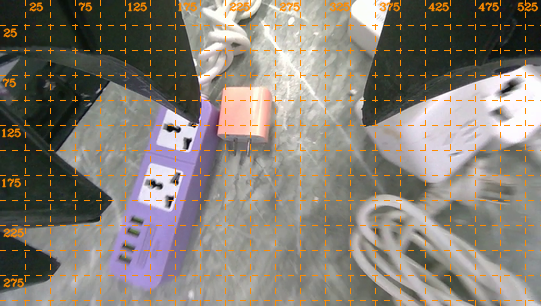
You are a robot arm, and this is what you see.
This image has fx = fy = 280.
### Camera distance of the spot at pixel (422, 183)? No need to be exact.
Roughly 22 cm

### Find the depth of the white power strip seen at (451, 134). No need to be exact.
Roughly 17 cm

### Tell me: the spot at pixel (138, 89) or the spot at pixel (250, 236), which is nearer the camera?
The spot at pixel (138, 89)

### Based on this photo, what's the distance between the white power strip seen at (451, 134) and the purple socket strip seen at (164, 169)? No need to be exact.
Roughly 21 cm

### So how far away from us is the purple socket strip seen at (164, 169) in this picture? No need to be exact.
Roughly 23 cm

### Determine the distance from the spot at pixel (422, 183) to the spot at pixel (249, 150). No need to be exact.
Roughly 14 cm

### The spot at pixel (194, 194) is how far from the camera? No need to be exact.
Roughly 23 cm

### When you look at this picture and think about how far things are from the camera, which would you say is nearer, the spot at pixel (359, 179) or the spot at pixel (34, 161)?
The spot at pixel (34, 161)

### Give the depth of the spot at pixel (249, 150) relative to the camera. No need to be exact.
Roughly 25 cm

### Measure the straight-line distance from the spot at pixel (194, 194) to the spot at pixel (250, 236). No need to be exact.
Roughly 6 cm

